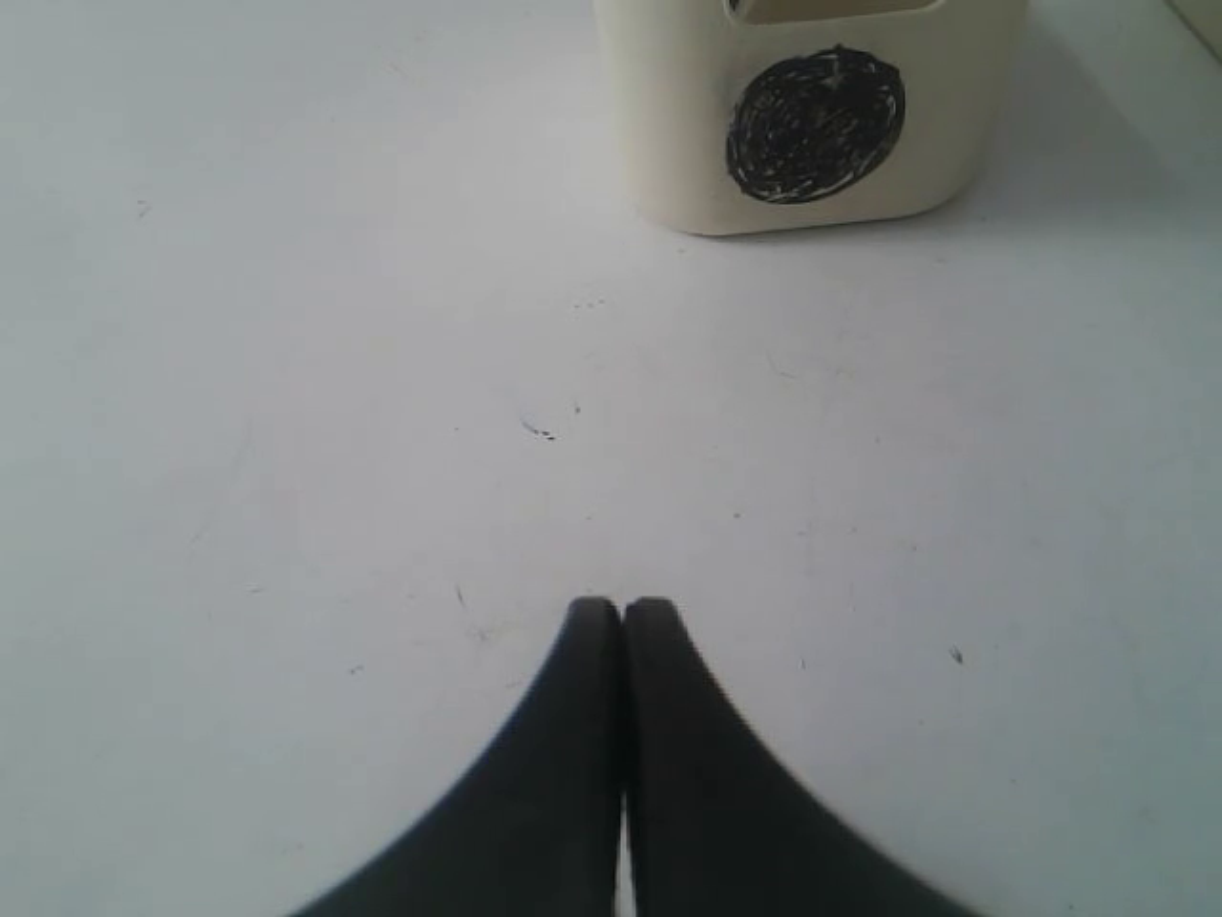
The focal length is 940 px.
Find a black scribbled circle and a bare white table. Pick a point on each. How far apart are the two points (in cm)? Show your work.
Black scribbled circle: pixel (816, 127), depth ≈ 35.2 cm
Bare white table: pixel (287, 383), depth ≈ 35.0 cm
Gap across the image ≈ 21.9 cm
Depth gap = 35.2 - 35.0 = 0.2 cm
Distance = √(gap across the image² + depth gap²) = √(21.9² + 0.2²) = 21.9 cm
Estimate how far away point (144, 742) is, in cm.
24.7
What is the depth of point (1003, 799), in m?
0.221
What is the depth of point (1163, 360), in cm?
32.8
